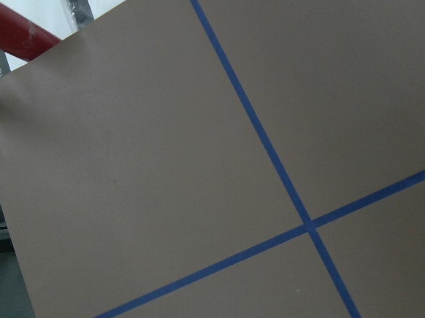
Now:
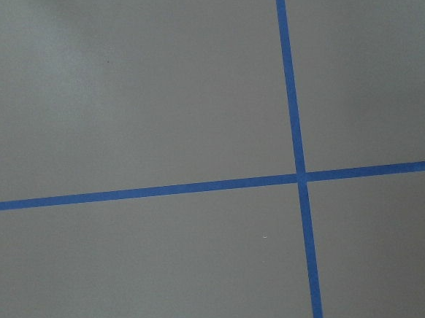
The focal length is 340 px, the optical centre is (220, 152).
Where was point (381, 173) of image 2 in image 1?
[378, 198]
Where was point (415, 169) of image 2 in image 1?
[408, 184]
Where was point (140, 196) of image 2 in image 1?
[179, 288]
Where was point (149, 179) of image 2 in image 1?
[181, 270]
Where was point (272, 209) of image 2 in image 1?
[295, 263]
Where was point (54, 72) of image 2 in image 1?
[75, 205]
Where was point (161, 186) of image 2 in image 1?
[193, 273]
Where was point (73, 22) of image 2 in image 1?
[77, 158]
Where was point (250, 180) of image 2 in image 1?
[266, 243]
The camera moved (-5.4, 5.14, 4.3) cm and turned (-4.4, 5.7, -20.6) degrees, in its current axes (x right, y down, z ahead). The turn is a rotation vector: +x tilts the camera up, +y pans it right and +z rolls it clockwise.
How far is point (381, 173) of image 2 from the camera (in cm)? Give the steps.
Match in image 1: (378, 198)
Lens distortion: small
With the camera's turn undone = (378, 198) rotated by (4.4, -5.7, 20.6) degrees = (317, 215)
Disparity in x = 317 − 381 = -64 px
Pixels from centre = 317 − 220 = 97 px
Depth = (focal length × move right − pixels from centre × move ahead) ÷ disparity = (340 × (-5.4) − 97 × 4.3) ÷ (-64) = (-1836 − 417.1) ÷ (-64) = -2253.1 ÷ (-64) = 35.2 cm
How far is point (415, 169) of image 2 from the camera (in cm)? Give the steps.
Match in image 1: (408, 184)
Lens distortion: small
With the camera's turn undone = (408, 184) rotated by (4.4, -5.7, 20.6) degrees = (348, 212)
Disparity in x = 348 − 415 = -67 px
Pixels from centre = 348 − 220 = 128 px
Depth = (focal length × move right − pixels from centre × move ahead) ÷ disparity = (340 × (-5.4) − 128 × 4.3) ÷ (-67) = (-1836 − 550.4) ÷ (-67) = -2386.4 ÷ (-67) = 35.6 cm
